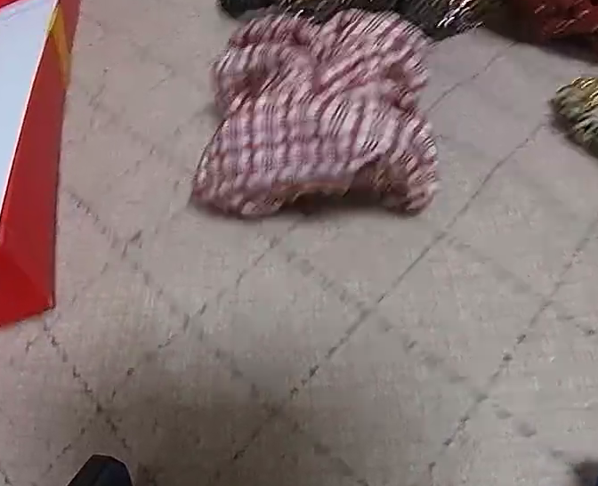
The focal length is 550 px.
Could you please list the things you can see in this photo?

I can see a crumpled checked cloth item, part of a box-like object at the left, some dark and patterned items along the top and right edges, and a dark tip at the bottom, all around a surface with a diamond line pattern.

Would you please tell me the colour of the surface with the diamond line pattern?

It is a greyish beige with darker grey lines.

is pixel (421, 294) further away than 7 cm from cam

Yes.

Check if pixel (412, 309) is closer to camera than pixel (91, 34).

Yes.

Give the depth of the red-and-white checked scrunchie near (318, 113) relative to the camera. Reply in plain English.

14 cm, roughly.

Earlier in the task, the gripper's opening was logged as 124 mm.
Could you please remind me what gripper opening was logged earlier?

124 mm

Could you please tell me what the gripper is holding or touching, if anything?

The gripper doesn't appear to be holding or touching anything in view.

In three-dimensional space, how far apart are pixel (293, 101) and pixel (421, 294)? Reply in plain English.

Straight line: 6 cm.

